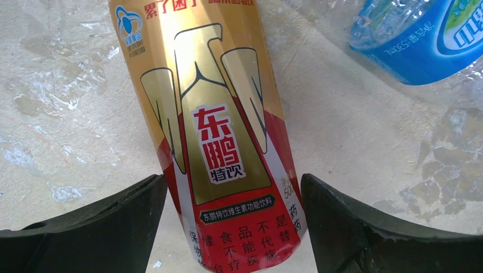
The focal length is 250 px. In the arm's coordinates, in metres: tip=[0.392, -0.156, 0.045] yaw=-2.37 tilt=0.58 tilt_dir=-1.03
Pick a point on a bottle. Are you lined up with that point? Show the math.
Bottle: at (418, 36)
Going straight down, the gripper lands at: (232, 178)
Gap right in the picture ≈ 0.082 m
Gap up in the picture ≈ 0.079 m
Picture right, in the arm's axes = (cos(yaw), sin(yaw)) = (cos(-2.37), sin(-2.37)) = (-0.717, -0.697)
Picture up, in the arm's axes = (-sin(yaw), cos(yaw)) = (0.697, -0.717)
Move = gap right * picture right + gap up * picture up = 0.082 * (-0.717, -0.697) + 0.079 * (0.697, -0.717) = (-0.004, -0.114) m
Goal = tip + move = (0.392, -0.156) + (-0.004, -0.114) = (0.388, -0.270) m
Length of the move = sqrt((-0.004)^2 + (-0.114)^2) = 0.114 m
Lined up (within 0.02 m)? 0.114 >= 0.02, so no
